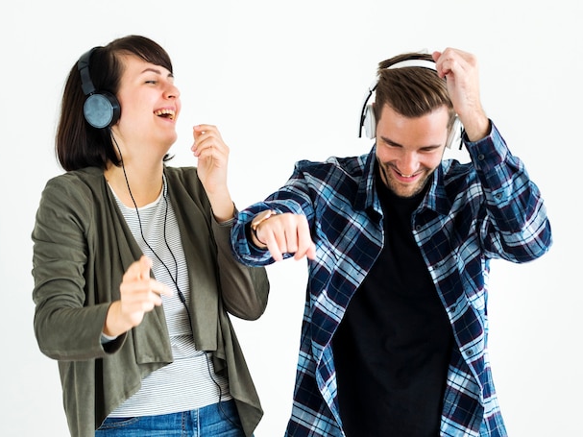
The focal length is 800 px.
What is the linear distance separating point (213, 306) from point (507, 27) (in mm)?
1723

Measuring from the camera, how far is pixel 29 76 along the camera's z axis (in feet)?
8.57

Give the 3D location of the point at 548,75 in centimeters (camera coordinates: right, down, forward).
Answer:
(94, -53, 293)

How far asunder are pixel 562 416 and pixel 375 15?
1662 millimetres

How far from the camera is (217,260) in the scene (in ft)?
6.11

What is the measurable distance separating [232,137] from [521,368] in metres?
1.38

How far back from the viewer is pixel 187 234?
1865 mm

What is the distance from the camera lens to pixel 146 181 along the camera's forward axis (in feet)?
6.11

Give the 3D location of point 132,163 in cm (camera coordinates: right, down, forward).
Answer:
(-37, -13, 186)

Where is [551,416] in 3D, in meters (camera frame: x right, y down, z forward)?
(0.99, 0.75, 3.04)

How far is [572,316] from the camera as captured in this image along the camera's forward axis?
299cm

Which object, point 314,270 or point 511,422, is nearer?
point 314,270

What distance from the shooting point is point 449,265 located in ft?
5.84

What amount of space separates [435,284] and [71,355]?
786 millimetres

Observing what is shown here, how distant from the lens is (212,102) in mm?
2827

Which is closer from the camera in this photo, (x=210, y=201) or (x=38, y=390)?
(x=210, y=201)

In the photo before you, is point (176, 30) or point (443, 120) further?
point (176, 30)

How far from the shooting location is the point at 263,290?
191 centimetres

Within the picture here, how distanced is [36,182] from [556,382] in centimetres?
202

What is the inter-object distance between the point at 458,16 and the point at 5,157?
168cm

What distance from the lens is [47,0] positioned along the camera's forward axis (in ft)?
8.69
